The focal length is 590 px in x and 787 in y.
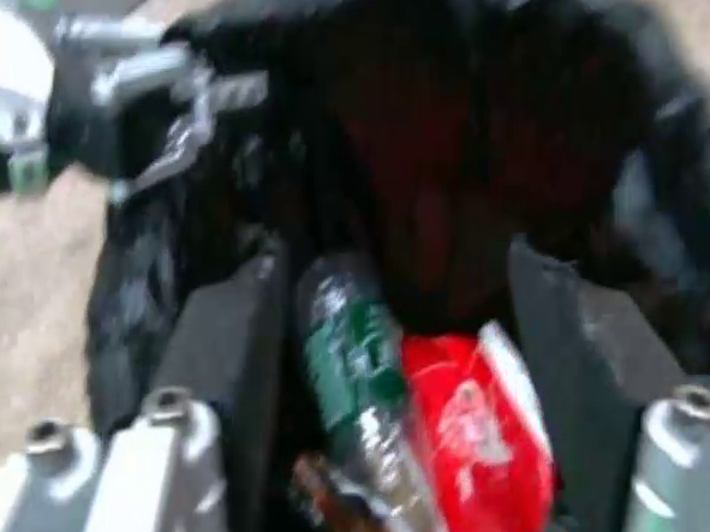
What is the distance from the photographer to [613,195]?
24.5 centimetres

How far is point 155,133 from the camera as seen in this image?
262mm

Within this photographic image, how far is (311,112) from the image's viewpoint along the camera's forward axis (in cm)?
32.7

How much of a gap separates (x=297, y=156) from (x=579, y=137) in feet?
0.52

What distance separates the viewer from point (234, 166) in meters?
0.32

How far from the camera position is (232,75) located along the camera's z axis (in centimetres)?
29.2

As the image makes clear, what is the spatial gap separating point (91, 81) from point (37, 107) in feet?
0.07

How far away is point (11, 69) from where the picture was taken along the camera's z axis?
0.23m

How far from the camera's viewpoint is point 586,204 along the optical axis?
269 millimetres

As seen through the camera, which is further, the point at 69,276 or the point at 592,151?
the point at 69,276

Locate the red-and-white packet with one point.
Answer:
(472, 443)

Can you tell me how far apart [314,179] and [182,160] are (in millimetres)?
100

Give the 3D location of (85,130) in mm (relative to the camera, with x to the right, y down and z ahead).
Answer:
(-110, -42, 238)

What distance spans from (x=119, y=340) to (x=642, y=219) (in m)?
0.23

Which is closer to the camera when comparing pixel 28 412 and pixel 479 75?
pixel 479 75

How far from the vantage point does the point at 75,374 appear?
1.965 ft

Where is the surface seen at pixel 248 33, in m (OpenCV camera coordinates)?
(-0.051, -0.083, 0.280)

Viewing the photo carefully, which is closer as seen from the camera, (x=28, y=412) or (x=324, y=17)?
(x=324, y=17)
